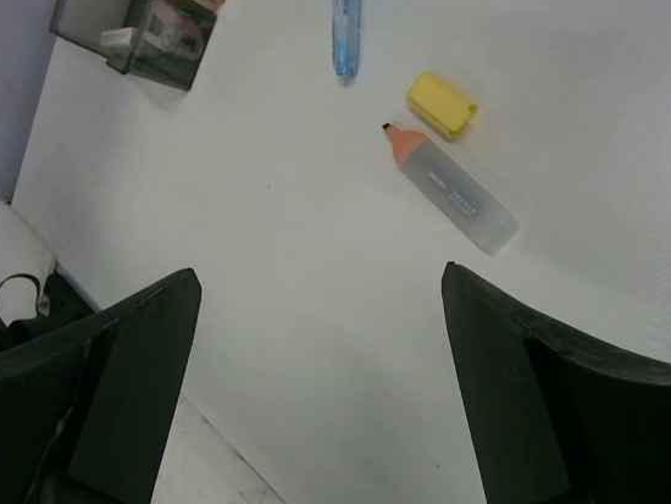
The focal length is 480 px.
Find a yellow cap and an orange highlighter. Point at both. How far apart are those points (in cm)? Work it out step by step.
Yellow cap: at (436, 100), depth ≈ 27.3 cm
Orange highlighter: at (473, 210), depth ≈ 25.9 cm
Difference across the image ≈ 6.5 cm
Depth difference = 27.3 − 25.9 = 1.4 cm
Straight-line distance = √(difference across the image² + depth difference²) = √(6.5² + 1.4²) = 6.6 cm
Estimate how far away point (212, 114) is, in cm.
40.8
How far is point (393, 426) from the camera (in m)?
0.288
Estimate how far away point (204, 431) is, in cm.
38.1
